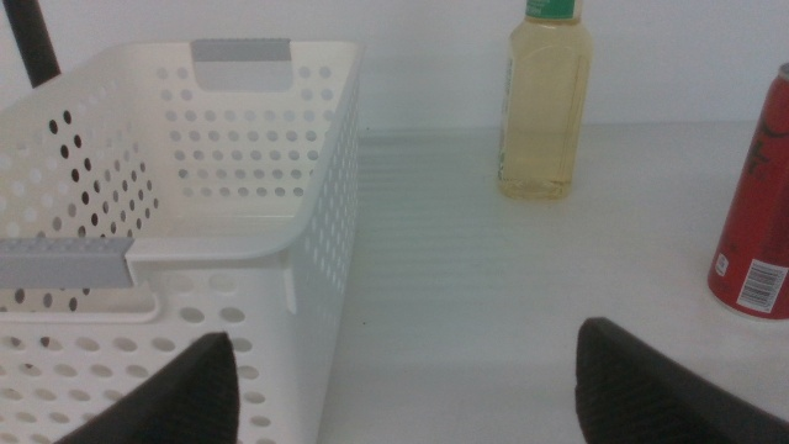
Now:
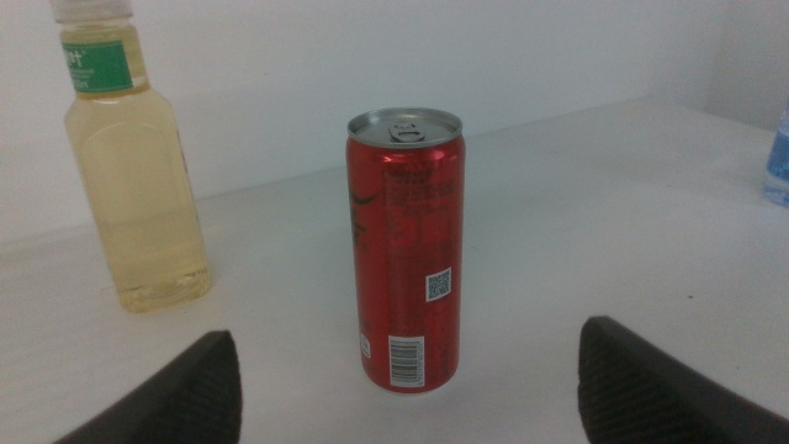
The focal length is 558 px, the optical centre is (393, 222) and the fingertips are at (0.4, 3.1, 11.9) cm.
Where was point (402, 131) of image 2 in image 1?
out of view
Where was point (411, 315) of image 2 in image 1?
[783, 245]
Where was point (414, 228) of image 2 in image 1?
out of view
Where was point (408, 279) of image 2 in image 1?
out of view
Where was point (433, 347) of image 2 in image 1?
out of view
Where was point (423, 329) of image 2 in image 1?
out of view
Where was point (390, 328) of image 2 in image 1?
[757, 253]
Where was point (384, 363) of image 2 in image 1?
[737, 281]
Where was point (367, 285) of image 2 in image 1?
[747, 210]
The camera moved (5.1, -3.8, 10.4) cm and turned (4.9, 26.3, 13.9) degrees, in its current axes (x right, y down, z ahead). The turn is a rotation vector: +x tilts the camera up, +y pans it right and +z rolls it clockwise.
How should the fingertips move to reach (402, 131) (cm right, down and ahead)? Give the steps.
In image 1: out of view, so can't triangulate
Depth ≈ 25.2 cm
Right of the camera = (x - centre x) · depth / focal length = (402 - 393) · 25.2 / 558 = 0.4 cm
Down from the camera = (y - centre y) · depth / focal length = (131 - 222) · 25.2 / 558 = -4.1 cm
Offset = (right, down, depth) - fingertips = (0.4, -4.1, 25.2) - (0.4, 3.1, 11.9) = (0.0, -7.2, 13.3) cm
Between the fingers? no
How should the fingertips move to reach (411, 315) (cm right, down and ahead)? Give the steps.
In image 1: (783, 245)
Lens distortion: small
Without the rotation = (783, 245) rotated by (-4.9, -26.3, -13.9) degrees = (481, 235)
Shift in y = 235 - 315 = -80 px
Pixels from centre = 235 - 222 = 13 px
Depth = (focal length · move down - pixels from centre · move ahead) / shift = (558 · (-3.8) - 13 · 10.4) / (-80) = (-2120.4 - 135.2) / (-80) = -2255.6 / (-80) = 28.2 cm
Right of the camera = (x - centre x) · depth / focal length = (411 - 393) · 28.2 / 558 = 0.9 cm
Down from the camera = (y - centre y) · depth / focal length = (315 - 222) · 28.2 / 558 = 4.7 cm
Offset = (right, down, depth) - fingertips = (0.9, 4.7, 28.2) - (0.4, 3.1, 11.9) = (0.5, 1.6, 16.3) cm
Between the fingers? no
